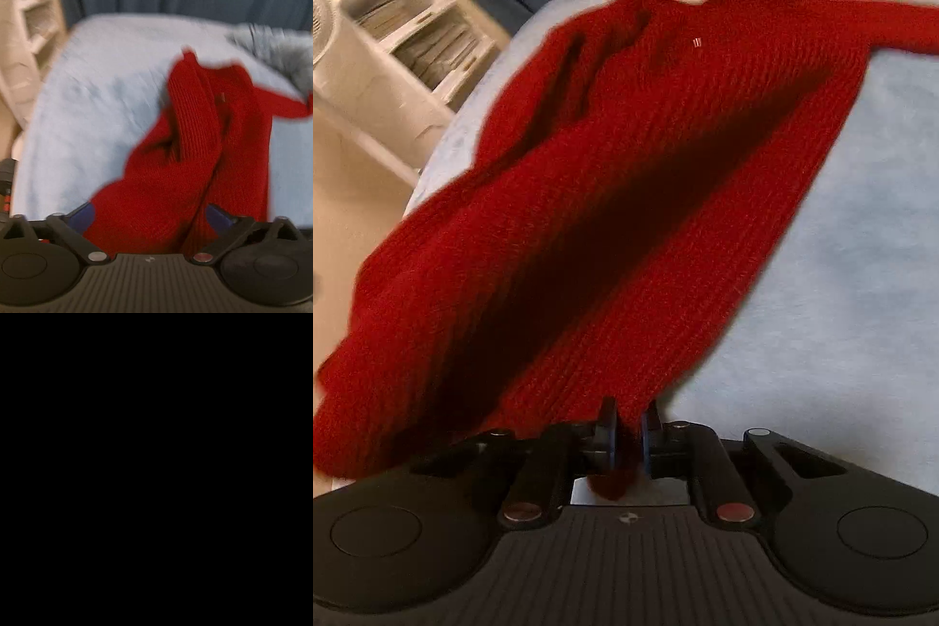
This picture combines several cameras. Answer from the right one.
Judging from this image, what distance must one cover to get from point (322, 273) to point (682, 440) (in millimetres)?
946

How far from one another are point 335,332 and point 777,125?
0.94 meters

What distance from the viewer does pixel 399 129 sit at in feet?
2.50

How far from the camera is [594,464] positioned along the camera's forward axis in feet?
0.30

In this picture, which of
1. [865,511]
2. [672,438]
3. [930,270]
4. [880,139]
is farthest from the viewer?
[880,139]

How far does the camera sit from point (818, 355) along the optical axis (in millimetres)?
133

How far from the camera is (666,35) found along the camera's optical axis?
0.25 meters

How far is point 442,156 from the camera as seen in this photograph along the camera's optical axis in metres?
0.43

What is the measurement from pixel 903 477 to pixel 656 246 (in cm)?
15.2

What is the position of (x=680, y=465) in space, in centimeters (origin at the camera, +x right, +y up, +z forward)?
(1.4, -4.1, 8.9)

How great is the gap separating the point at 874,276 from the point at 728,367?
80 millimetres

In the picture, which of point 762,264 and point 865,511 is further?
point 762,264

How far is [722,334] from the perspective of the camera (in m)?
0.16

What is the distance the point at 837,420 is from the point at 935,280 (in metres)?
0.08

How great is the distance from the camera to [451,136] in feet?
1.48

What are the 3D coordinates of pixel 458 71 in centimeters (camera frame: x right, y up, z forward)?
(-48.3, 70.0, 78.6)

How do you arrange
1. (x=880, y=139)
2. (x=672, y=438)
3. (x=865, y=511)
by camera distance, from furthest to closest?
(x=880, y=139)
(x=672, y=438)
(x=865, y=511)

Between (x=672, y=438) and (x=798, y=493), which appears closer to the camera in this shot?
(x=798, y=493)

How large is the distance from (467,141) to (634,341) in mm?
398

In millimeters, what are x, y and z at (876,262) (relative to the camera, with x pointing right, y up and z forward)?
(114, 24, 135)

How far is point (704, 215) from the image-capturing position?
17.3 cm

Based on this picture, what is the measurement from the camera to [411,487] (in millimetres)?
58

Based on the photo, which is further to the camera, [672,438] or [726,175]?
[726,175]
